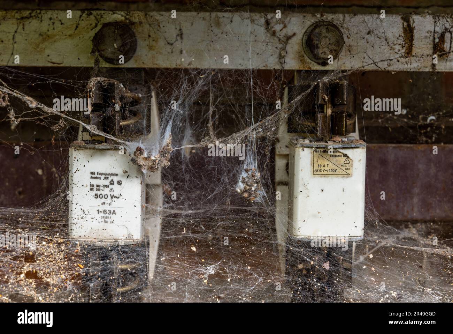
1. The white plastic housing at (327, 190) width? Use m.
0.051 m
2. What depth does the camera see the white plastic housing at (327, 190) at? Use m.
0.267 m
